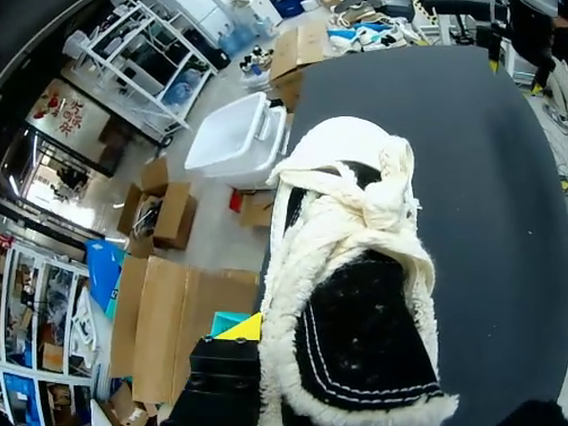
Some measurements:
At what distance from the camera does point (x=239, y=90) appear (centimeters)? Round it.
244 centimeters
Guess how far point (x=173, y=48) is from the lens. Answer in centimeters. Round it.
246 centimeters
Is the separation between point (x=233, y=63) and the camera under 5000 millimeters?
yes
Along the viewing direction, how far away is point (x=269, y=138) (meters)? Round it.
0.87 meters
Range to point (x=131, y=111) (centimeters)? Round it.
246 centimeters
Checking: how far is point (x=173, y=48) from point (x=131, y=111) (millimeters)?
1064 millimeters
